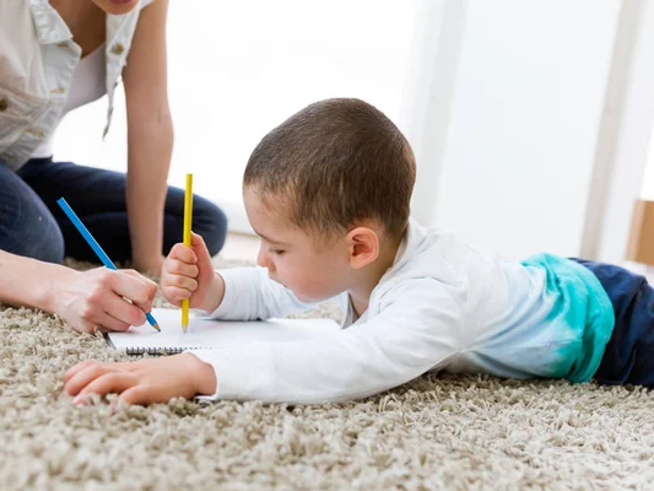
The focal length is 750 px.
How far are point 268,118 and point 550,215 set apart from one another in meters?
0.95

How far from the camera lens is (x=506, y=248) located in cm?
230

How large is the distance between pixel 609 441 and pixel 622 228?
63.8 inches

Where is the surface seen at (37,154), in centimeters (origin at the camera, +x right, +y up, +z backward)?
(-56, 18, -146)

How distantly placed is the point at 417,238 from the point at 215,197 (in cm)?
167

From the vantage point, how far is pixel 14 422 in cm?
59

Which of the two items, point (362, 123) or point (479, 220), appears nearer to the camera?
point (362, 123)

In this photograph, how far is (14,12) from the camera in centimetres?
109

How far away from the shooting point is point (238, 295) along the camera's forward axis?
1009 millimetres

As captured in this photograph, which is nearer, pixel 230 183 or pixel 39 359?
pixel 39 359

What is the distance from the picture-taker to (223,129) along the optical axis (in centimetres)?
246

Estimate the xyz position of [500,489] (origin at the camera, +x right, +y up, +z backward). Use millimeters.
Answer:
(140, -198, -608)

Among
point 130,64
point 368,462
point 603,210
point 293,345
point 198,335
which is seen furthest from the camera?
point 603,210

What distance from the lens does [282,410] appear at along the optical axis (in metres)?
0.70

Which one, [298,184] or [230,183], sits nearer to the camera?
[298,184]

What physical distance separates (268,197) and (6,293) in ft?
1.22

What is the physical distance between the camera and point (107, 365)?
2.24ft

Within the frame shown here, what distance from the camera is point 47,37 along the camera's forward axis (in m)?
1.15

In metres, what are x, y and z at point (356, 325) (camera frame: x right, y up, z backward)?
(0.03, -0.09, -0.85)

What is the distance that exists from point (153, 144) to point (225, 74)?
43.0 inches

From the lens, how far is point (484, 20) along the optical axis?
2249mm

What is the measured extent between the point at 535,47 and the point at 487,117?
0.79 feet

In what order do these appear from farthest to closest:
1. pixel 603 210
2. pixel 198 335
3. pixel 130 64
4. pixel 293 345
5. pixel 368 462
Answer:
pixel 603 210, pixel 130 64, pixel 198 335, pixel 293 345, pixel 368 462
